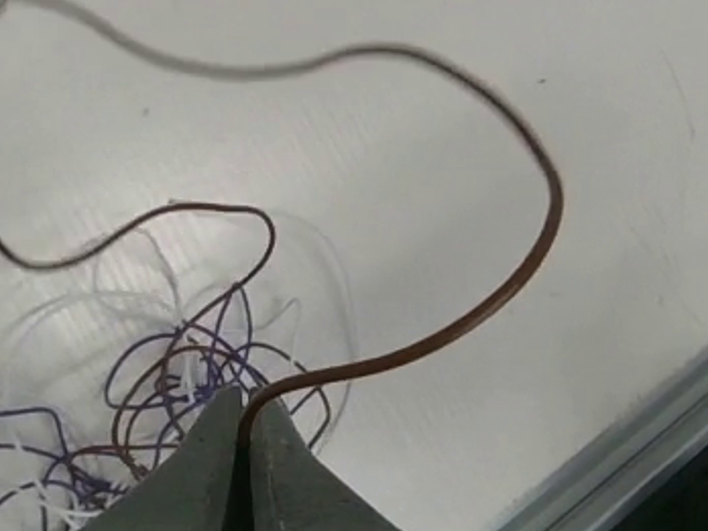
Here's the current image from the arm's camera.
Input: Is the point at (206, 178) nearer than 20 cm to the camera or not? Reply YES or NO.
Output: NO.
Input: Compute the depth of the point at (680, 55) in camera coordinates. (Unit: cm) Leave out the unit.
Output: 48.4
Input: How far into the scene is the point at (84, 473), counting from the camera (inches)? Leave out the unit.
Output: 12.7
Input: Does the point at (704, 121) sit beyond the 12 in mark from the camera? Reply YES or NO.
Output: YES.
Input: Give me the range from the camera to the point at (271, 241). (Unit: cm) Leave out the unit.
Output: 36.6
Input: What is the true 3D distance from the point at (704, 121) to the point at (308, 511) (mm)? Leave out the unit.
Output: 466
